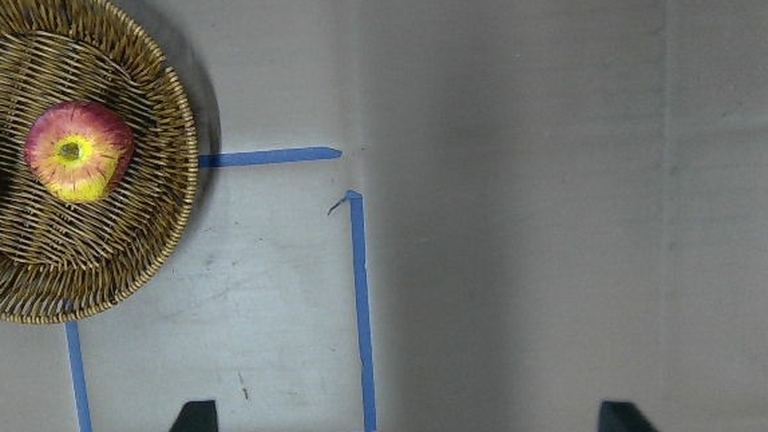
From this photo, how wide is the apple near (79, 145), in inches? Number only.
2.6

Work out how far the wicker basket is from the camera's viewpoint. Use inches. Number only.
18.4

